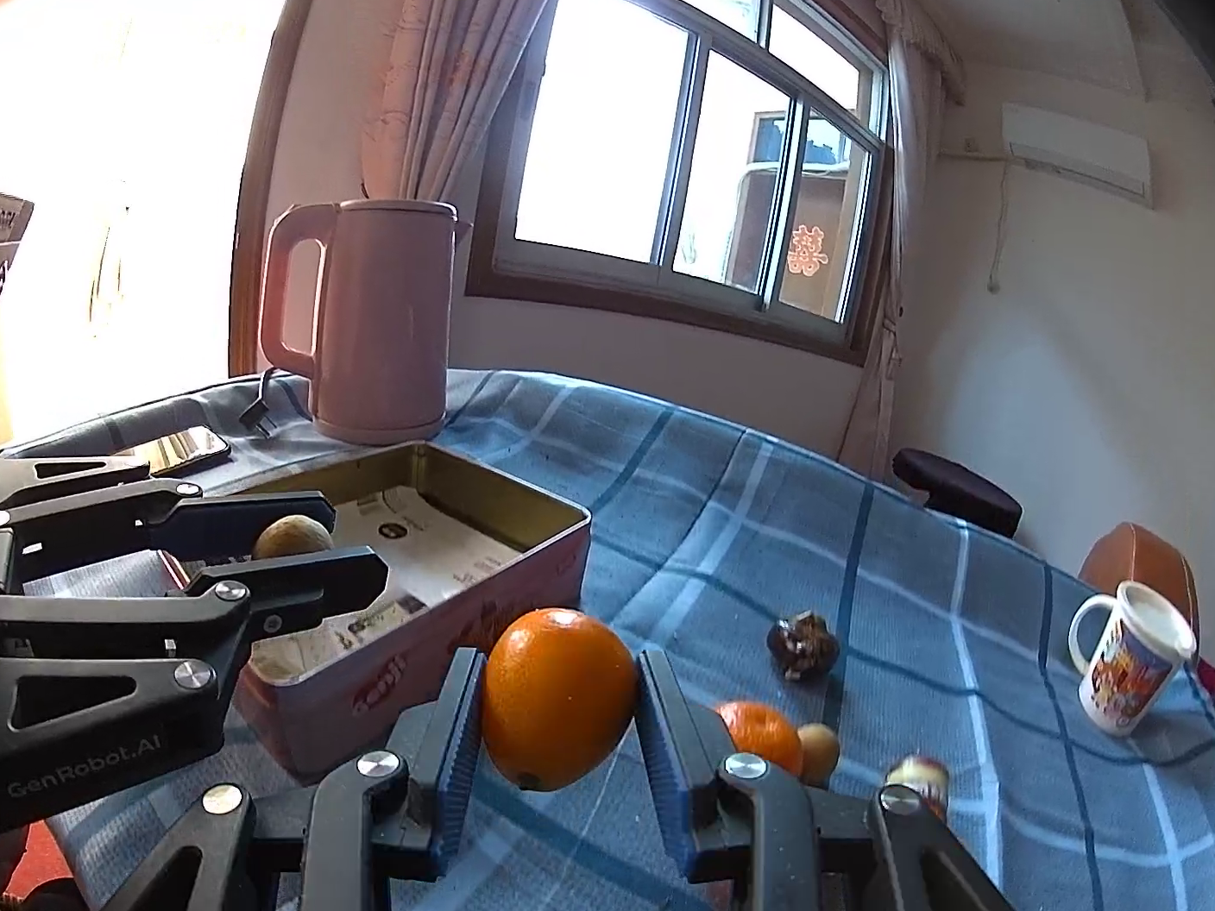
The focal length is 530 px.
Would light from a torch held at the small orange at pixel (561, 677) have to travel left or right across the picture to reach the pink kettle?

left

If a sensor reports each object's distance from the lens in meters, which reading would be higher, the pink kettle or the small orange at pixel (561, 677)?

the pink kettle

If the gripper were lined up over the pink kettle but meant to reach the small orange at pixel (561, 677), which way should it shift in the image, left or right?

right

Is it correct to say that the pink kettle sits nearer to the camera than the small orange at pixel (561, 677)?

no

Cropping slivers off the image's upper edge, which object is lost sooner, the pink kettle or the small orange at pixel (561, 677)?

the pink kettle

